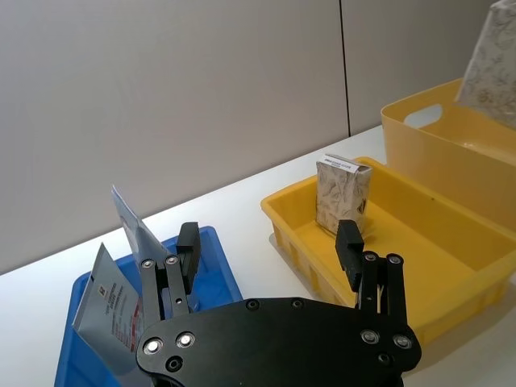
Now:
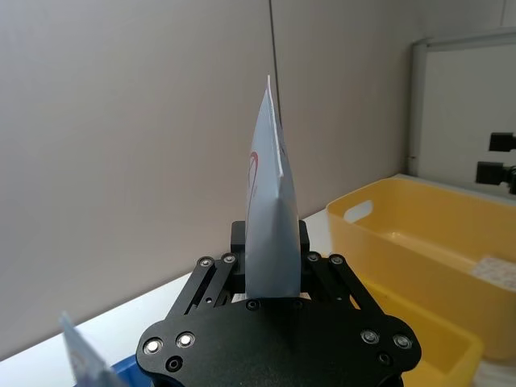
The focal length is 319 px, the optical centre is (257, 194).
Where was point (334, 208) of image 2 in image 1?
[392, 112]
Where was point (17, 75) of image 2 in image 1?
out of view
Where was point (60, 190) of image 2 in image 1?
[117, 95]
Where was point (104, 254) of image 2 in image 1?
[162, 156]
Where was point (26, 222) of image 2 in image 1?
[93, 124]
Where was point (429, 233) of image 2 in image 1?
[510, 140]
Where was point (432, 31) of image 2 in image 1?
out of view
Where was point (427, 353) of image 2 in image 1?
[468, 256]
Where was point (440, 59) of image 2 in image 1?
out of view
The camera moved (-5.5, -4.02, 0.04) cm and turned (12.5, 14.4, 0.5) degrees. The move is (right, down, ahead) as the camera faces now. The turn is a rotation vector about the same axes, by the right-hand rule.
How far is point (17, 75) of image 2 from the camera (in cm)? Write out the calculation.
Match in image 1: out of view, so can't triangulate
Estimated depth ≈ 35.9 cm
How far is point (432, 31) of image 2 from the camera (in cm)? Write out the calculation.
Match in image 1: out of view, so can't triangulate
Estimated depth ≈ 88.4 cm
